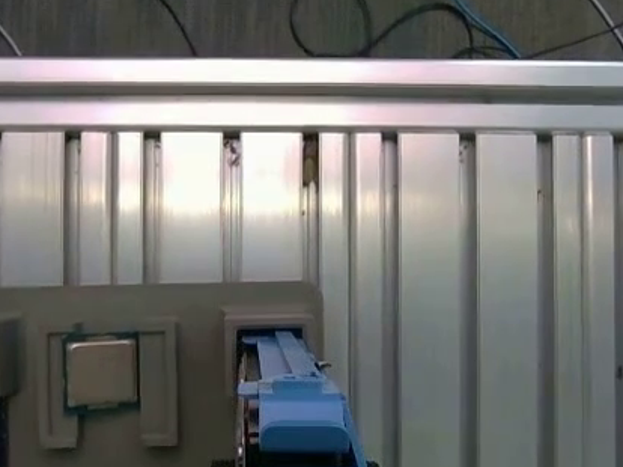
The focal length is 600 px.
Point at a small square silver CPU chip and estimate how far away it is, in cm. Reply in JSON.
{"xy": [100, 365], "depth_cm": 28.1}
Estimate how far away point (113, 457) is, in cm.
28.8
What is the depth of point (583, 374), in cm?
30.6
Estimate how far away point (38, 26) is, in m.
1.15
